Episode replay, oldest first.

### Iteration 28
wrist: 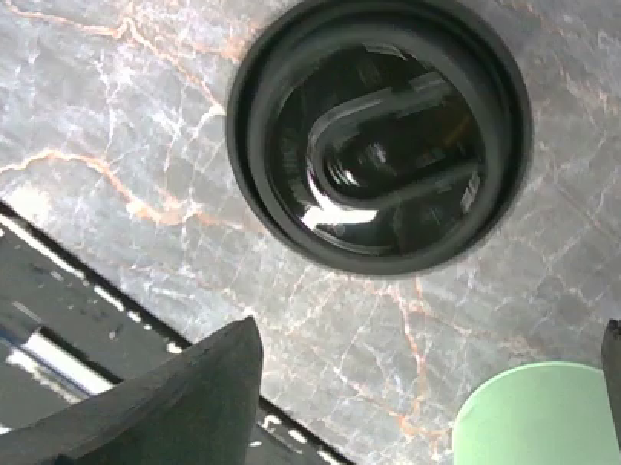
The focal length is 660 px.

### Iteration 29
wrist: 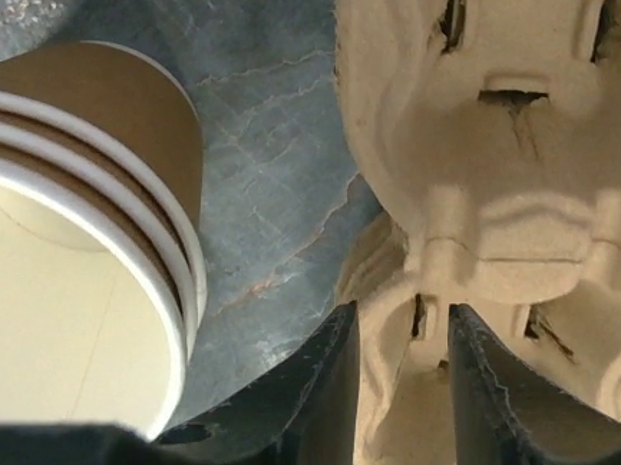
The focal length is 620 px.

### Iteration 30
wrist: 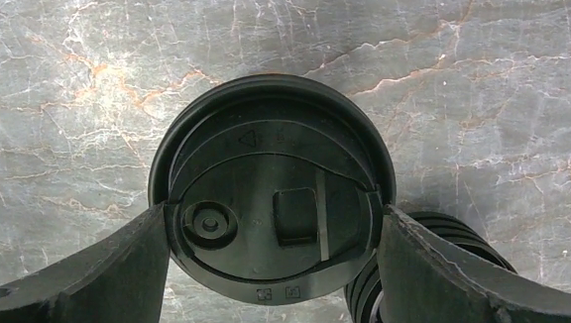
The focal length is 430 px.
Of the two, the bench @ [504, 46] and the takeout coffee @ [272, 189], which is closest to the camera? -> the takeout coffee
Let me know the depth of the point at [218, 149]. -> roughly 133 millimeters
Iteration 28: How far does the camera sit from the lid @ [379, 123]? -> roughly 180 millimeters
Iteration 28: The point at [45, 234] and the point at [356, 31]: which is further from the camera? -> the point at [45, 234]
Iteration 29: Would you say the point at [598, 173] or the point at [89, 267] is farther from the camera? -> the point at [89, 267]
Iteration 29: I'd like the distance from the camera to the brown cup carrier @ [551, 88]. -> roughly 180 millimeters
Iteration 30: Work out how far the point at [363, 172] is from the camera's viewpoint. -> roughly 134 millimeters
